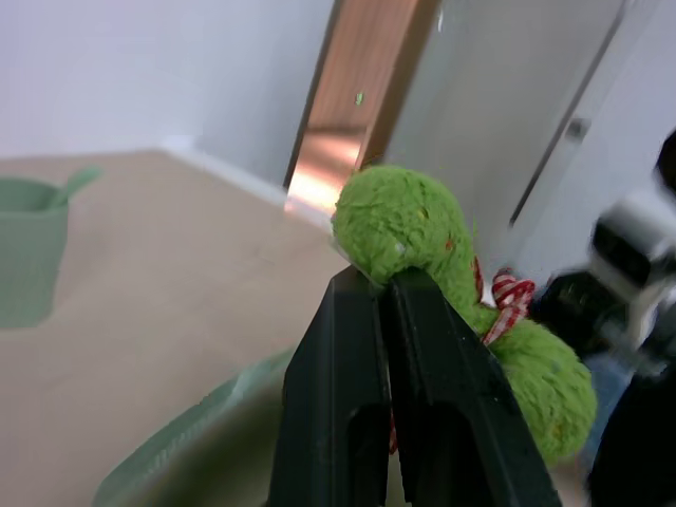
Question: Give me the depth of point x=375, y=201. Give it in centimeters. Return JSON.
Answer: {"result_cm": 8.9}

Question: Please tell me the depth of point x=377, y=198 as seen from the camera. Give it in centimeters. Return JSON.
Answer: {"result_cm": 8.9}

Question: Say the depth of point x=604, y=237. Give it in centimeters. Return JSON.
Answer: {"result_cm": 24.0}

